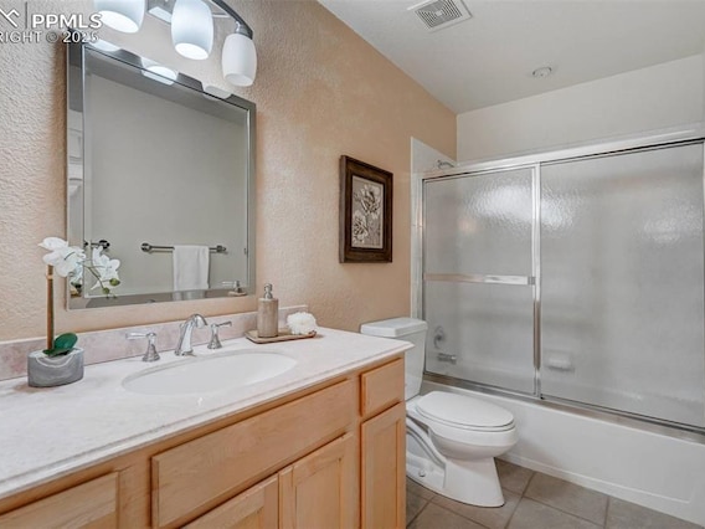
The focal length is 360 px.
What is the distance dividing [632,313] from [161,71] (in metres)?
2.52

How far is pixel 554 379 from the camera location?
2203 mm

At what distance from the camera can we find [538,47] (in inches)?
84.9

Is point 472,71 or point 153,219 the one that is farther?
point 472,71

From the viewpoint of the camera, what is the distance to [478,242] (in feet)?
8.17

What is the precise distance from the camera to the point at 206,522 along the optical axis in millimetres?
712

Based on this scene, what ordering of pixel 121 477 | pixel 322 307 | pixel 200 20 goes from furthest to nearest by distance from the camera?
pixel 322 307 > pixel 200 20 > pixel 121 477

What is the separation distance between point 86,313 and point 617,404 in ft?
8.27

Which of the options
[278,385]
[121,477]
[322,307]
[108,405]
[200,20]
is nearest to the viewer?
[121,477]

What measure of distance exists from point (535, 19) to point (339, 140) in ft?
3.93

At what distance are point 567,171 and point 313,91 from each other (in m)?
1.56

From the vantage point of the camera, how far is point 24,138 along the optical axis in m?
0.91

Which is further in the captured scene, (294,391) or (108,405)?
(294,391)

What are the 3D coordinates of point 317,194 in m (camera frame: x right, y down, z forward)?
(-0.17, -0.34, 1.76)

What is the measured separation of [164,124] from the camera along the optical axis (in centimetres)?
120

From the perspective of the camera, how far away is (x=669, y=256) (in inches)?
75.6

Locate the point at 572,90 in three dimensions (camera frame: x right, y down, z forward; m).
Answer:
(1.58, -1.25, 2.63)

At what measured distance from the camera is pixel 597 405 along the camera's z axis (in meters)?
2.04

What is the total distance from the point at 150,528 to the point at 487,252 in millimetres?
2281

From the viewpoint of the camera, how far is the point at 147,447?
63cm

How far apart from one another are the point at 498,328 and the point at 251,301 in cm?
174

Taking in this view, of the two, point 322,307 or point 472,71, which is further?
point 472,71

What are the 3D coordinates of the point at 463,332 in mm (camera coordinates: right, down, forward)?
(779, 477, 2567)
